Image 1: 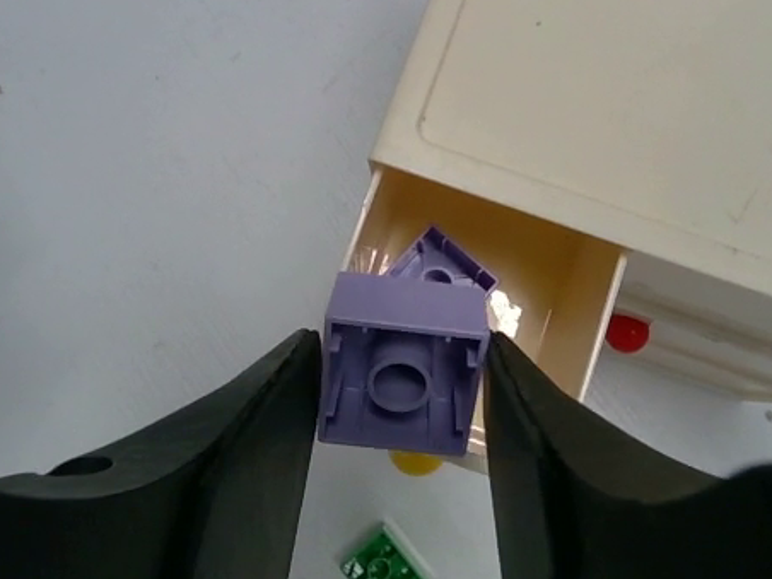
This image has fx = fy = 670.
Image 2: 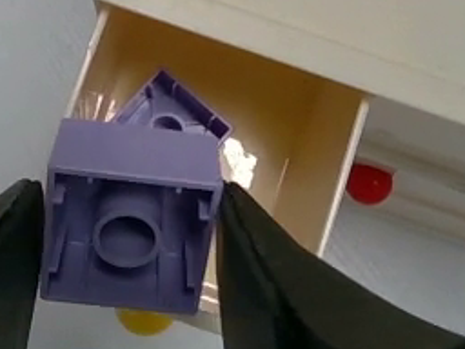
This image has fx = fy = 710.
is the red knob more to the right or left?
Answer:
right
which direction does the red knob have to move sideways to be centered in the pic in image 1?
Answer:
left
